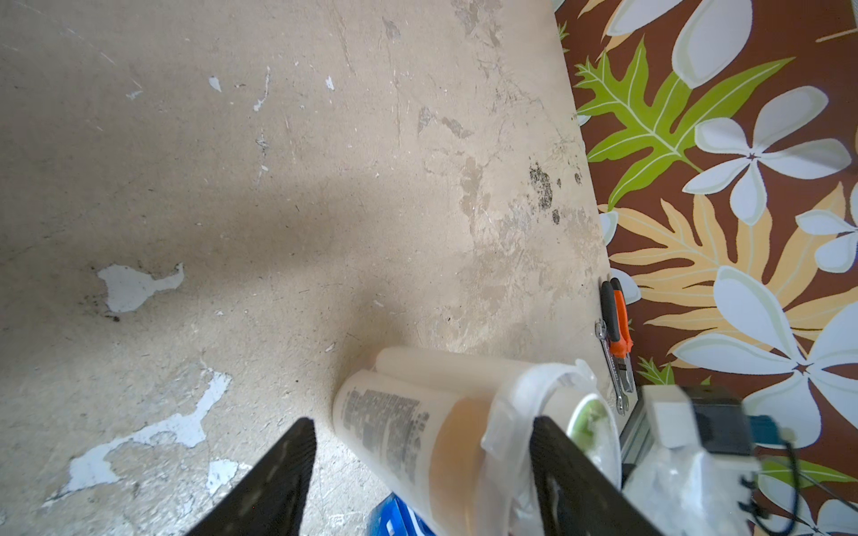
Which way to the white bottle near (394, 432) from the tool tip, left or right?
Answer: Left.
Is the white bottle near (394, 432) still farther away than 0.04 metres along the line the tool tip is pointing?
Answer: Nope.
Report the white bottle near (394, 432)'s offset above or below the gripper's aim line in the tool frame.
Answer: Down: 0.040 metres.
